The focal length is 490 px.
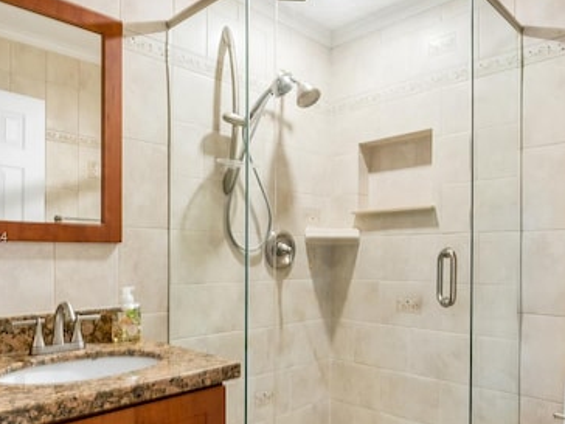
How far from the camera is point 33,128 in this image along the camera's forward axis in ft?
5.05

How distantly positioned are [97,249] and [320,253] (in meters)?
0.77

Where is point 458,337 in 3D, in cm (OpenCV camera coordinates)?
(62, 44, 167)

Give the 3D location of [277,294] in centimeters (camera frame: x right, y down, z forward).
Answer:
(-2, 29, 171)

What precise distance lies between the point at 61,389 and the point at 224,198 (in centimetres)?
83

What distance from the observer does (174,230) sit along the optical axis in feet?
6.06

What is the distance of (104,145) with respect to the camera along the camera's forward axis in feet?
5.52

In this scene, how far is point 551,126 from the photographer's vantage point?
5.75ft

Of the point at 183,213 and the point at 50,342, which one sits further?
the point at 183,213

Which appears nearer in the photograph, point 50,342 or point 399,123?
point 50,342

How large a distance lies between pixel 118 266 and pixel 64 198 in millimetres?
288

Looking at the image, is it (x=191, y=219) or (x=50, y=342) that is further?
(x=191, y=219)

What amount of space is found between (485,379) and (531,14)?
53.6 inches

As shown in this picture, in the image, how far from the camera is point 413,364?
1.77 metres

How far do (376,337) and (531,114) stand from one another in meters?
1.02

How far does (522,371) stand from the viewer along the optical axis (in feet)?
5.82

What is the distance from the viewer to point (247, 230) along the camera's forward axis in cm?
163

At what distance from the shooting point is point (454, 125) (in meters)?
1.74

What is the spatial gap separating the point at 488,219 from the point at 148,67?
134 cm

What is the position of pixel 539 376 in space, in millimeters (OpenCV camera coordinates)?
(945, 606, 1727)

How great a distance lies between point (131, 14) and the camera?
180 centimetres
